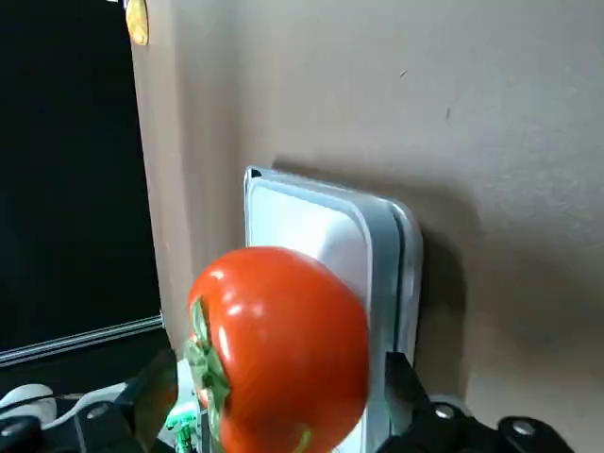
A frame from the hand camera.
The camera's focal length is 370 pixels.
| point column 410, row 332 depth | 6.3 in |
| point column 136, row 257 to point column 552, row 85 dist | 55.1 in |
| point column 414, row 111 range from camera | 6.4 in |
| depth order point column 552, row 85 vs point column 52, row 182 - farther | Point column 52, row 182 |
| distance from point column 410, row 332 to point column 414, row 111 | 3.8 in |
